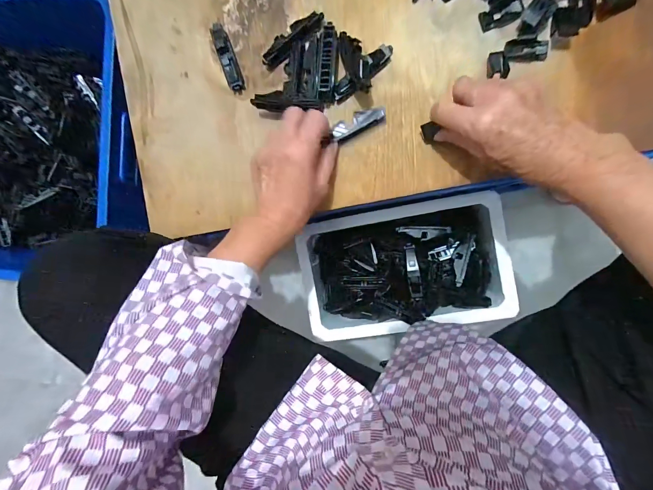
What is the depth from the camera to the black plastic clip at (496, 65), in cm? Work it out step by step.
Edge pixels: (501, 51), (501, 78)
Real size parallel to the image plane ≈ 2.9 cm
Size in pixels = 78 − 51 = 27 px
Focal length ≈ 320 px
Distance from the camera = focal length × real size / size in pixels = 320 × 2.9 / 27 = 34.4 cm
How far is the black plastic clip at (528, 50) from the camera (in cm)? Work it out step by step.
Edge pixels: (503, 50), (548, 50)
Real size parallel to the image plane ≈ 4.7 cm
Size in pixels = 548 − 503 = 45 px
Distance from the camera = focal length × real size / size in pixels = 320 × 4.7 / 45 = 33.4 cm
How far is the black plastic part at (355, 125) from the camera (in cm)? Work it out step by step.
Edge pixels: (331, 136), (384, 108)
Real size parallel to the image plane ≈ 6.7 cm
Size in pixels = √((384 − 331)² + (136 − 108)²) = 60 px
Distance from the camera = focal length × real size / size in pixels = 320 × 6.7 / 60 = 35.7 cm
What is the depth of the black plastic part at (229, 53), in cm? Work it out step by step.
Edge pixels: (214, 23), (240, 93)
Real size parallel to the image plane ≈ 8.8 cm
Size in pixels = √((240 − 214)² + (93 − 23)²) = 75 px
Distance from the camera = focal length × real size / size in pixels = 320 × 8.8 / 75 = 37.5 cm
